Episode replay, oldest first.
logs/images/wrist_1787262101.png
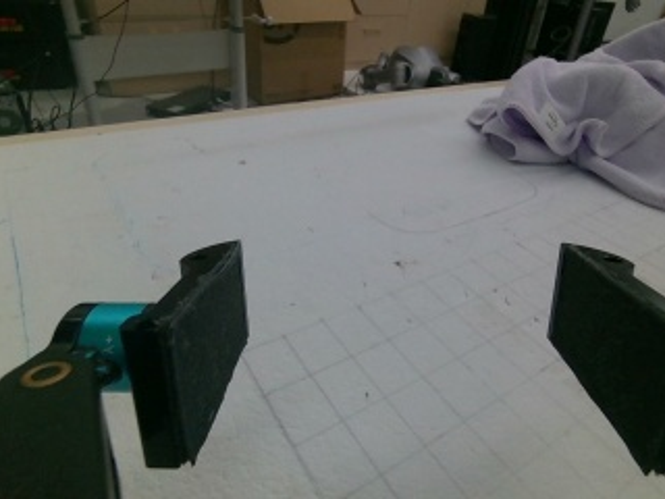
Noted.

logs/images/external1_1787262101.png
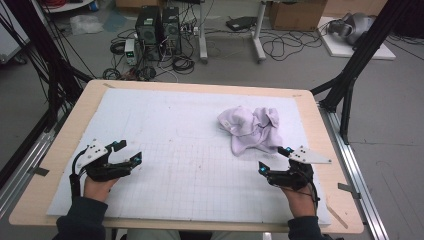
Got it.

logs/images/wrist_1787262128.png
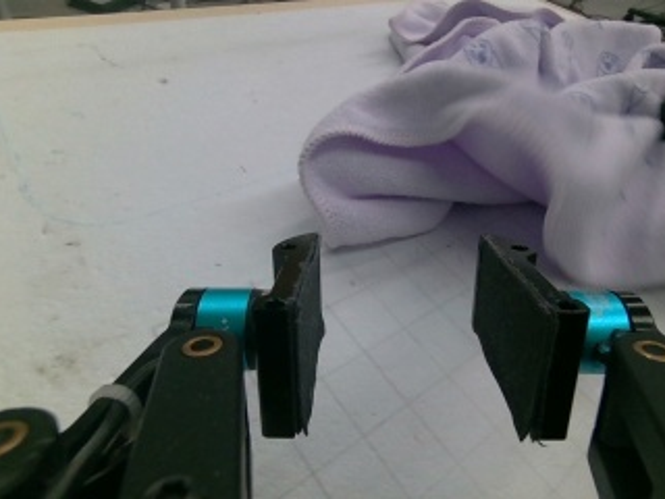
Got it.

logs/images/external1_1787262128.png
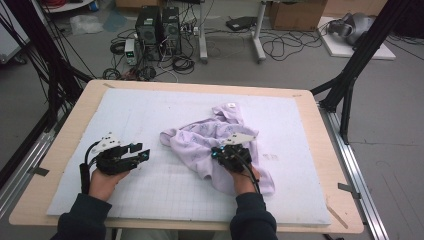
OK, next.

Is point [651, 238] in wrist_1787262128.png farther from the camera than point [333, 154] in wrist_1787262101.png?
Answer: No
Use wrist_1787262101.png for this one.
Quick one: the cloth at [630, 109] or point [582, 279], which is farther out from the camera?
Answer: The cloth at [630, 109]
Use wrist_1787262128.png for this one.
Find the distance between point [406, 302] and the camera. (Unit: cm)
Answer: 18.3 cm
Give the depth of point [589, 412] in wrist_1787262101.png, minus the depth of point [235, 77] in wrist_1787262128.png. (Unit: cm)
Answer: -12.8 cm
